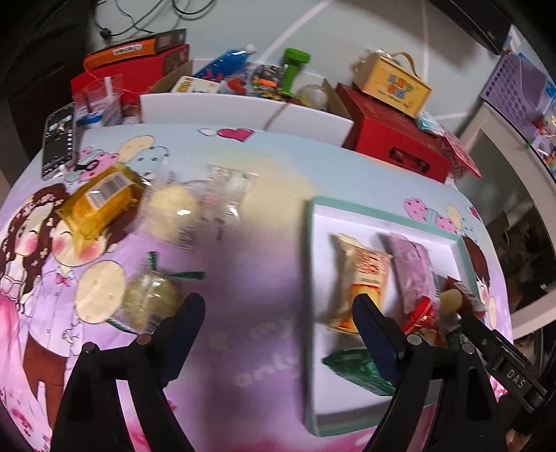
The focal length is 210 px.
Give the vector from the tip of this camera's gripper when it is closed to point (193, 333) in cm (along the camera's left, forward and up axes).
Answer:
(3.9, -4.2, -1.0)

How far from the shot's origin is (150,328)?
0.433ft

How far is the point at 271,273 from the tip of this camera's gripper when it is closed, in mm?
69

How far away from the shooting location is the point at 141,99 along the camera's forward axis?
27.4 centimetres

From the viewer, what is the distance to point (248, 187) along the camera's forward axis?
242mm

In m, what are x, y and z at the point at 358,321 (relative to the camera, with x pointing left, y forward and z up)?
(-0.042, 0.097, -0.042)

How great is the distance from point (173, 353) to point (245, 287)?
11.7 centimetres

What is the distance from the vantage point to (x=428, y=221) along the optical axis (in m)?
0.304

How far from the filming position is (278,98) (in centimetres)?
42.3

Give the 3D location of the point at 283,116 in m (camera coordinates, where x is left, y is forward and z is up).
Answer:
(-0.012, 0.333, 0.217)

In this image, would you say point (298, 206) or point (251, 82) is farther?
point (251, 82)

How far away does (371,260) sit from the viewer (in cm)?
18.3

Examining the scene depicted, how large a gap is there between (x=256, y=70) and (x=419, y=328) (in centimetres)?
63.0

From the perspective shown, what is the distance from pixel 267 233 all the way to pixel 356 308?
135 mm

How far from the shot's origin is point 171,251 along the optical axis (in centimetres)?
18.5

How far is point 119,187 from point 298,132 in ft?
1.025

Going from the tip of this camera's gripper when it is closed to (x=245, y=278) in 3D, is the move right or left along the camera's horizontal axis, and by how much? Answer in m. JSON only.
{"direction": "left", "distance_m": 0.028}

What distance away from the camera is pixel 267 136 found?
0.312 meters

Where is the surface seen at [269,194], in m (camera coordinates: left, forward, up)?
(0.009, 0.247, 0.052)

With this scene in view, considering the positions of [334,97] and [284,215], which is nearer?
[284,215]

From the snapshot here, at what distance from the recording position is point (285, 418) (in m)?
0.132

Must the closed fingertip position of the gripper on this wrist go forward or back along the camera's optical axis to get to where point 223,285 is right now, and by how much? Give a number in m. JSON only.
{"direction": "forward", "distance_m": 0.052}

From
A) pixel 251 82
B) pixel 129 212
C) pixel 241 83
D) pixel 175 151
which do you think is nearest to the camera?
pixel 129 212

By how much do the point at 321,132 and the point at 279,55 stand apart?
34.8cm

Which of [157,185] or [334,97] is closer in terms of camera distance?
[157,185]

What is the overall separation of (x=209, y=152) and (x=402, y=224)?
28.1cm

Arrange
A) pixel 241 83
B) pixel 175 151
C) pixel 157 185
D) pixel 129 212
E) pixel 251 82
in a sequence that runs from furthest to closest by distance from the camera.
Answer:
pixel 251 82 → pixel 241 83 → pixel 175 151 → pixel 129 212 → pixel 157 185
